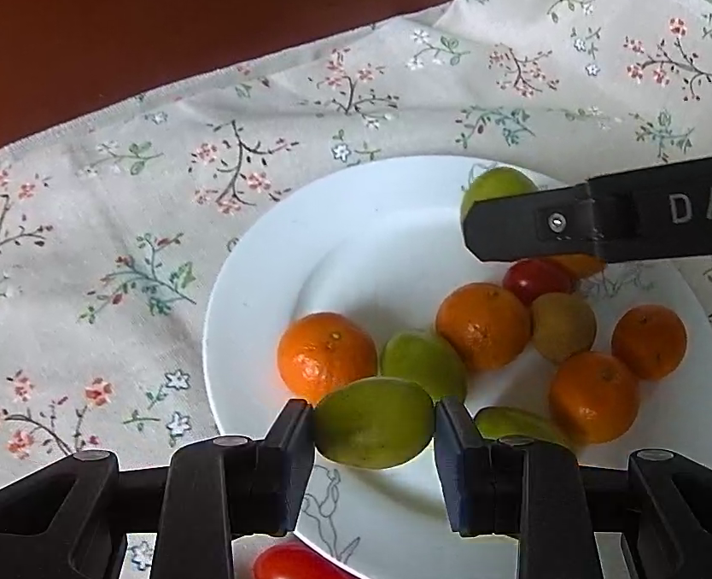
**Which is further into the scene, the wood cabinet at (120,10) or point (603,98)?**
point (603,98)

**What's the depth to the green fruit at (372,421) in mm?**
145 mm

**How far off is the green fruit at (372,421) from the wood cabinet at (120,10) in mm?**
236 mm

